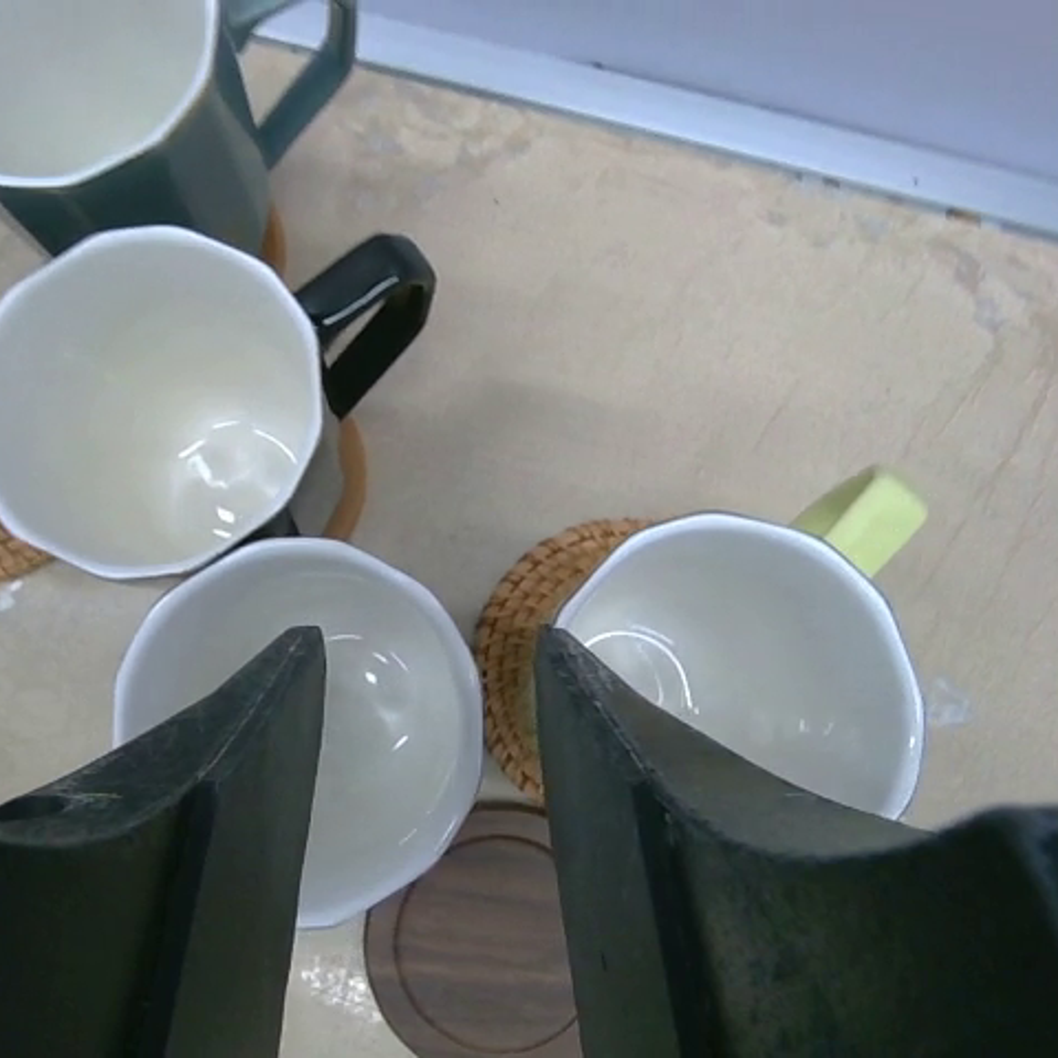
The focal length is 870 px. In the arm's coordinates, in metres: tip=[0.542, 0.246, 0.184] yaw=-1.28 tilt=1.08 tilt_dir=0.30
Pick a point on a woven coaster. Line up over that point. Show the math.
Woven coaster: at (532, 594)
Spot straight below the gripper: (432, 663)
Offset right in the image ≈ 0.032 m
Offset up in the image ≈ 0.031 m
Image right, in the arm's axes = (cos(yaw), sin(yaw)) = (cos(-1.28), sin(-1.28)) = (0.287, -0.958)
Image up, in the arm's axes = (-sin(yaw), cos(yaw)) = (0.958, 0.287)
Move = offset right × image right + offset up × image up = 0.032 × (0.287, -0.958) + 0.031 × (0.958, 0.287) = (0.039, -0.022) m
Goal = tip + move = (0.542, 0.246) + (0.039, -0.022) = (0.581, 0.224) m
Distance to move = √(0.039² + (-0.022)²) = 0.045 m
Lined up to begin with (within 0.02 m)? 0.045 ≥ 0.02, so no
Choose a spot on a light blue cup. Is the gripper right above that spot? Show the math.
Light blue cup: at (95, 115)
Spot straight below the gripper: (432, 663)
Offset right in the image ≈ -0.085 m
Offset up in the image ≈ 0.137 m
Image right, in the arm's axes = (cos(yaw), sin(yaw)) = (cos(-1.28), sin(-1.28)) = (0.287, -0.958)
Image up, in the arm's axes = (-sin(yaw), cos(yaw)) = (0.958, 0.287)
Move = offset right × image right + offset up × image up = -0.085 × (0.287, -0.958) + 0.137 × (0.958, 0.287) = (0.107, 0.121) m
Goal = tip + move = (0.542, 0.246) + (0.107, 0.121) = (0.649, 0.367) m
Distance to move = √(0.107² + 0.121²) = 0.162 m
Lined up (within 0.02 m)? 0.162 ≥ 0.02, so no
